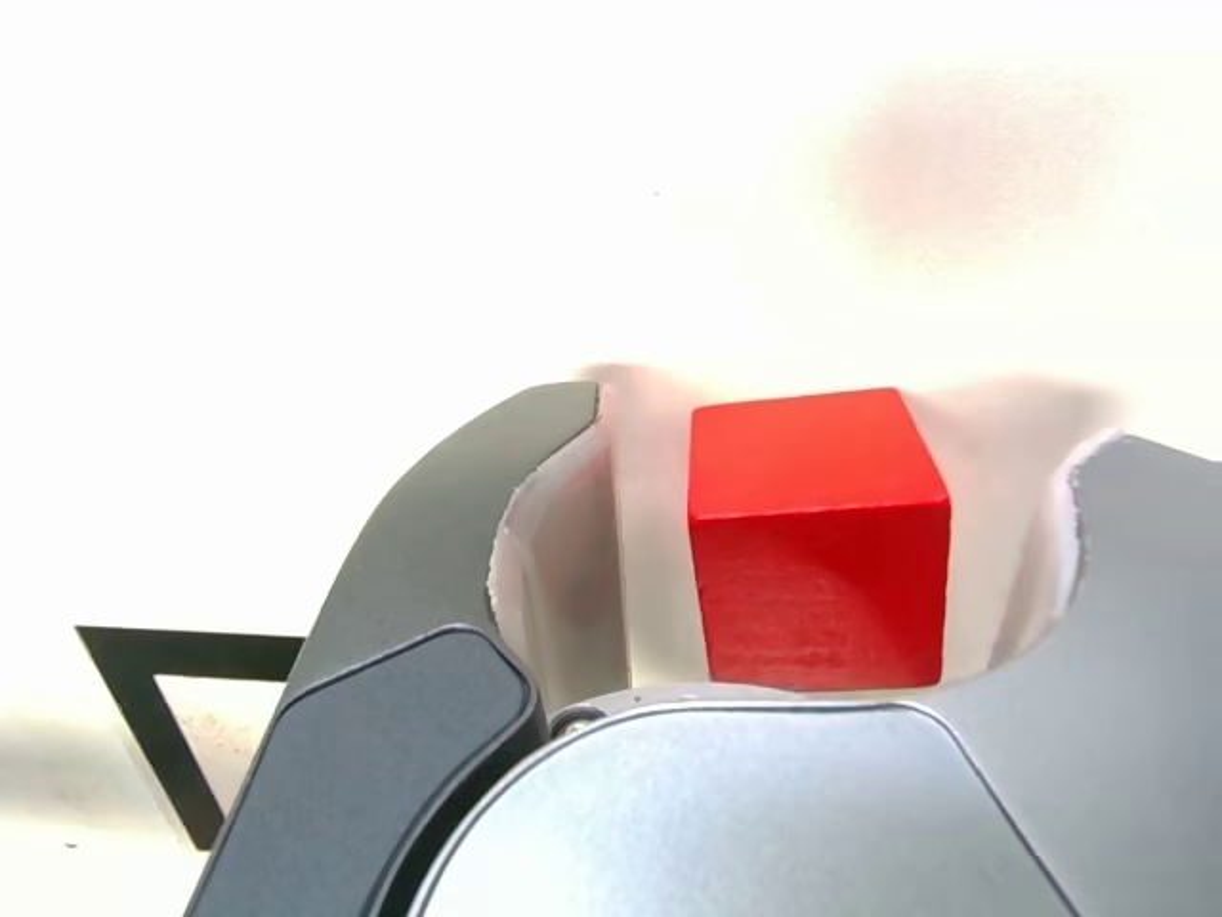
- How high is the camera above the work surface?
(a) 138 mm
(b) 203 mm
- a
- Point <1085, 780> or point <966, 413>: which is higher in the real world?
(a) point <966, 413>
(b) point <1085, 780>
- b
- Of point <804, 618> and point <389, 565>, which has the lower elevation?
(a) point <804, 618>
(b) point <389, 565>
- a
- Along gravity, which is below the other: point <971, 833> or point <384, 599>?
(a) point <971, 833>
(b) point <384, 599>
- b
